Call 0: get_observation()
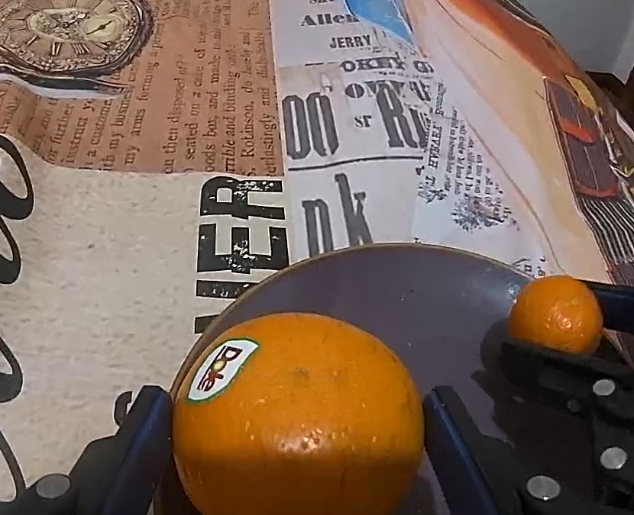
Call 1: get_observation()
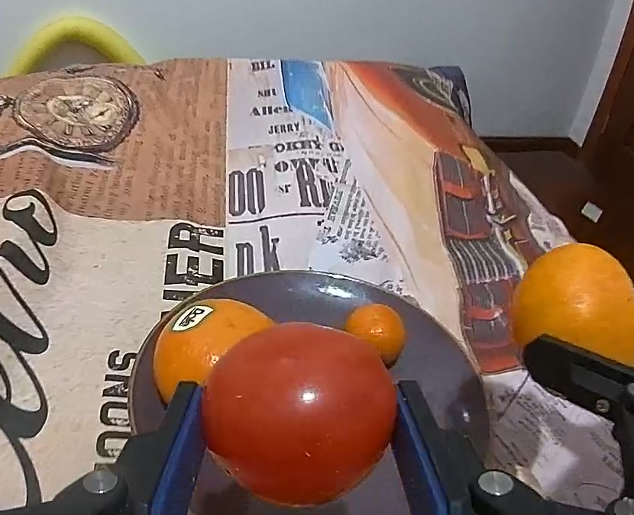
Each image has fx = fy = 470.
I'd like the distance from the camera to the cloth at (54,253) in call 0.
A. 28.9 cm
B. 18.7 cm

B

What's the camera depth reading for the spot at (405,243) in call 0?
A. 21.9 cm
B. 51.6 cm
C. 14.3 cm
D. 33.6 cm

A

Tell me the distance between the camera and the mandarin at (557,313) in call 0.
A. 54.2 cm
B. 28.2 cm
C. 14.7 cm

C

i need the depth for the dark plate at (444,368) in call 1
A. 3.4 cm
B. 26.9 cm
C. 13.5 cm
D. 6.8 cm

B

